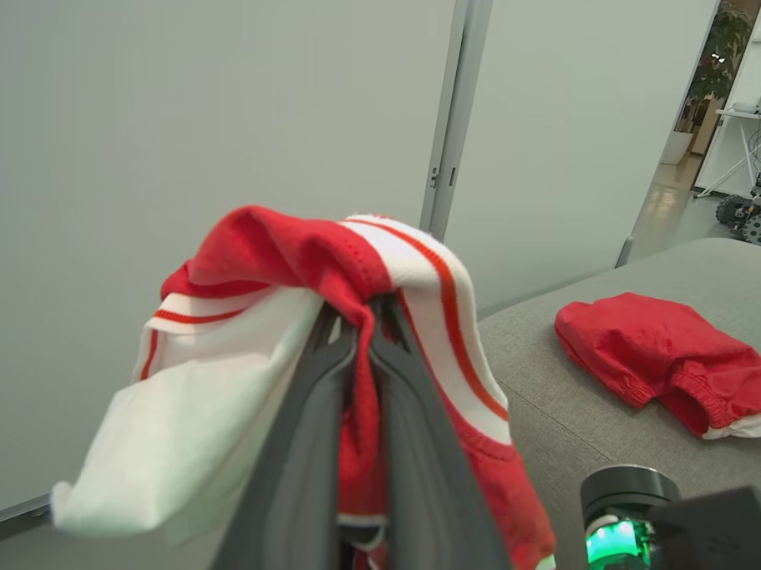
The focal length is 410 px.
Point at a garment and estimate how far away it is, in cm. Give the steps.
Pixel: (639, 340)
Edges: (662, 403), (712, 326)
Apparent size = sqrt((712 - 662)^2 + (403 - 326)^2) = 92 px
Real size: about 9.8 cm
Depth = focal length * real size / apparent size = 410 * 9.8 / 92 = 43.7 cm
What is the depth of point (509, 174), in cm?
85.9
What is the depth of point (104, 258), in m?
0.469
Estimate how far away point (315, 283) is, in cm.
9.7
